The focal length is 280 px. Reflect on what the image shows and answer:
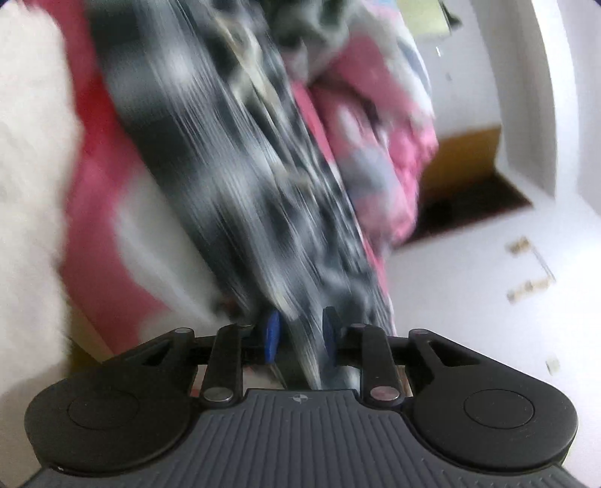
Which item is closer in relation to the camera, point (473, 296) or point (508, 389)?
point (508, 389)

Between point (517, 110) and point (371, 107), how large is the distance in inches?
107.05

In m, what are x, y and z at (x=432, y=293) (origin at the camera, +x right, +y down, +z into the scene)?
(0.916, 0.311, 1.873)

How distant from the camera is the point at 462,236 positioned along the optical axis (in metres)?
2.156

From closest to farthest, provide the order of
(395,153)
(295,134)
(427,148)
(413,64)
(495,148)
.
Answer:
1. (295,134)
2. (413,64)
3. (395,153)
4. (427,148)
5. (495,148)

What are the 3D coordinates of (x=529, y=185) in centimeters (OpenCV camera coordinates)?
(234.0, -67.4, 220.4)

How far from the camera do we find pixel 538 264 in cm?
157.7

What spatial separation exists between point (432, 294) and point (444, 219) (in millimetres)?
956

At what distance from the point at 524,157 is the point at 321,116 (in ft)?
10.235

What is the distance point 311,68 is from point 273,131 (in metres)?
0.404

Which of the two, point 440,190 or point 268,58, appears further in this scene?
point 440,190

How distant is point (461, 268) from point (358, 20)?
1923mm

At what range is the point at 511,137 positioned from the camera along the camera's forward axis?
2293 millimetres

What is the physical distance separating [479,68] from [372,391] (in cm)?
310.4

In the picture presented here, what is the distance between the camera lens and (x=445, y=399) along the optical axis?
0.054 meters

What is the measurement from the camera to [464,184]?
2700 millimetres

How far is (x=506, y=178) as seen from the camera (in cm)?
246.6

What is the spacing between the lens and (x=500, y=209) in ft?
7.151

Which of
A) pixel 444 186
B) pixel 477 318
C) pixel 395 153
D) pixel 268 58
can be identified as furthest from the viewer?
pixel 444 186

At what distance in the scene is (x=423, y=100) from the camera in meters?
0.622

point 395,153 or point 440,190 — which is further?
point 440,190

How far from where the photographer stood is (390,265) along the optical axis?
2.260 meters

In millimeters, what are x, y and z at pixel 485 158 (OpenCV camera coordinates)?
(1864, -950, 2378)
